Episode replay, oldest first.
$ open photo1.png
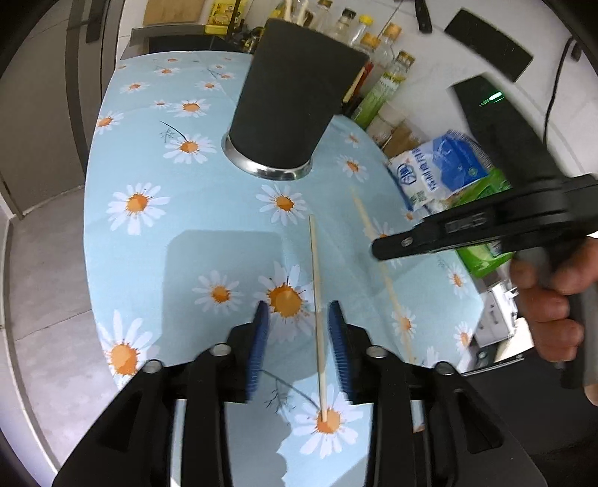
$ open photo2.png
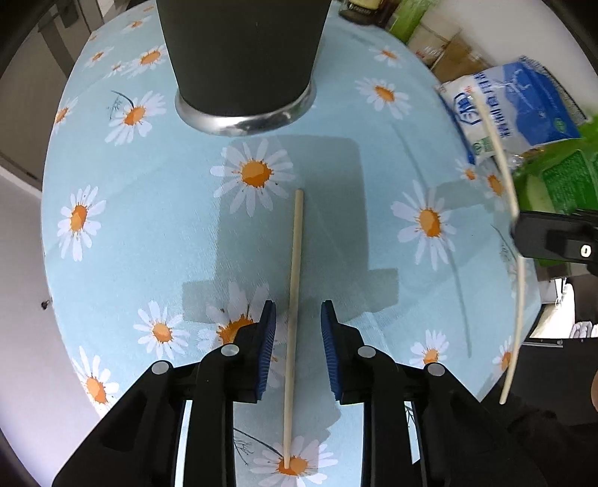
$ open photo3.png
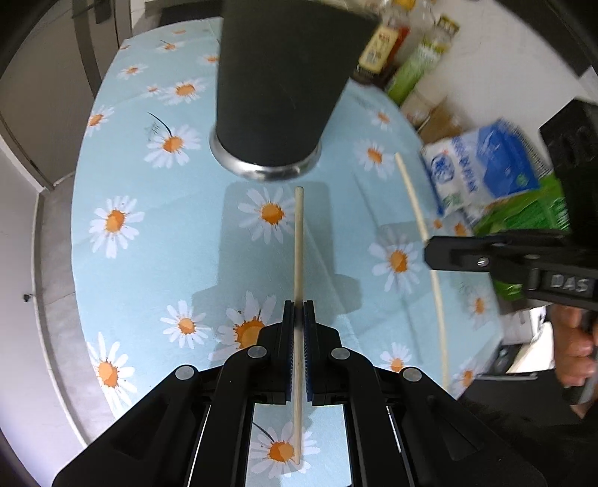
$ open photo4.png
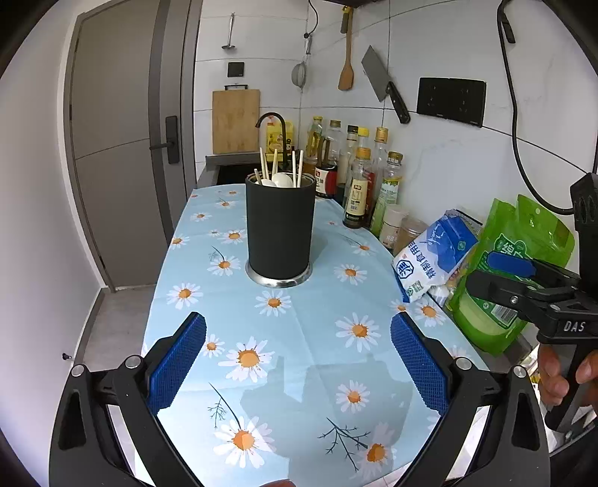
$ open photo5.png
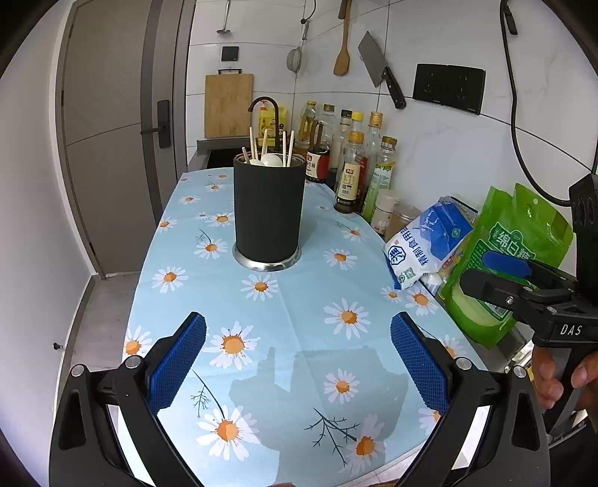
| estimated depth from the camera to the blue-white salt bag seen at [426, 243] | 14.1 inches. |
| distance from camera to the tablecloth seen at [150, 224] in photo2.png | 5.0 inches. |
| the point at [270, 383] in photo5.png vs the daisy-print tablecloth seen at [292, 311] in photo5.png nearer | The point at [270, 383] in photo5.png. |
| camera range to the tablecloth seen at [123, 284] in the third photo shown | 5.8 inches. |
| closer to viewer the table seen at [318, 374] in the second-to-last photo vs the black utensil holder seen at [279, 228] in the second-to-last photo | The table. |
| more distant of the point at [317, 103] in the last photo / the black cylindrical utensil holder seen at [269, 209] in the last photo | The point at [317, 103] in the last photo. |
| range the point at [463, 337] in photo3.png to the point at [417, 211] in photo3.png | 6.6 inches. |
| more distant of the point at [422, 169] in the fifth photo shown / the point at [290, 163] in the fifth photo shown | The point at [422, 169] in the fifth photo shown. |
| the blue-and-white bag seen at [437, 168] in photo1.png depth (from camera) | 13.0 inches. |
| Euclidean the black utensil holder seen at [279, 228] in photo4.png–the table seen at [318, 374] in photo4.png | 8.0 inches. |
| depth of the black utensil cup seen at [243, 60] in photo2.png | 3.6 inches. |
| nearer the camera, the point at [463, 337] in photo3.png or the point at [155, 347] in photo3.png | The point at [155, 347] in photo3.png. |
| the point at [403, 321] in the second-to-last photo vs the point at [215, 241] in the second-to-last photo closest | The point at [403, 321] in the second-to-last photo. |
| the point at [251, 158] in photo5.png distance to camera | 13.5 inches. |
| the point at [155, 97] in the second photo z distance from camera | 5.6 inches. |
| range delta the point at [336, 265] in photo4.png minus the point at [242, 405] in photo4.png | 9.0 inches. |
